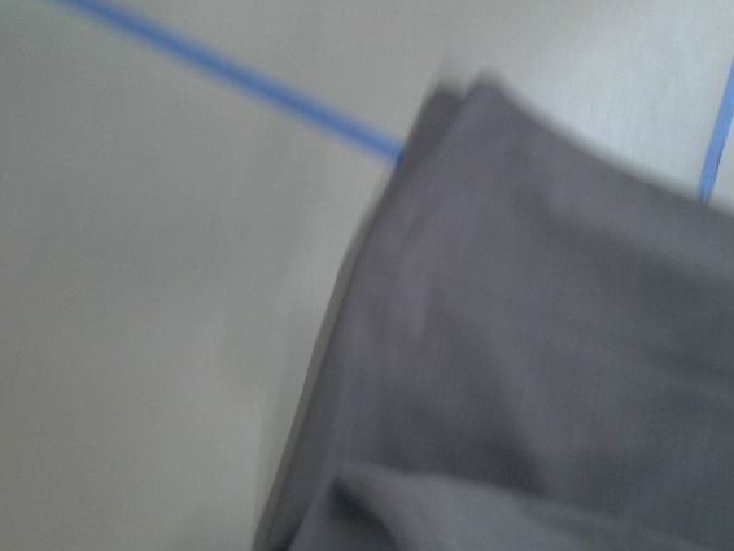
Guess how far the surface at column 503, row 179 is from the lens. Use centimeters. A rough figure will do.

About 33 cm

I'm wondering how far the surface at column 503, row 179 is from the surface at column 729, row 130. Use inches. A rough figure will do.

About 6 in

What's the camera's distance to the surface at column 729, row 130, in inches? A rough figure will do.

About 14 in

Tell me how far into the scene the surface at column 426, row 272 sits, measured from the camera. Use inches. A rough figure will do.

About 12 in

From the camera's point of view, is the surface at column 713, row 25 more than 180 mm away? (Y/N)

Y

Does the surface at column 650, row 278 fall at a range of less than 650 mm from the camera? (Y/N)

Y

